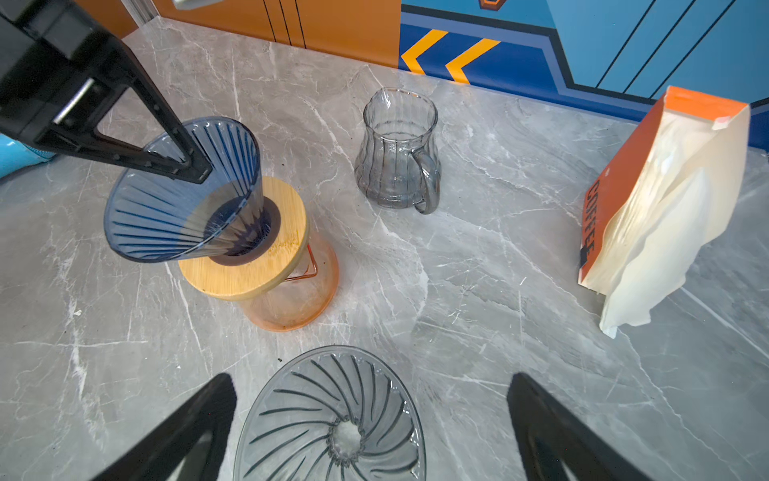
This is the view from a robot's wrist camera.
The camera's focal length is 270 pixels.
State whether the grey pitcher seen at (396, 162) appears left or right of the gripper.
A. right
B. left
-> A
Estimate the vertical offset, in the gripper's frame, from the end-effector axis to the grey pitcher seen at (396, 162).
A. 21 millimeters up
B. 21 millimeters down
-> A
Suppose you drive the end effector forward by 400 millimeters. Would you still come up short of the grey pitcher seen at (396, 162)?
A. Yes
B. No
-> B
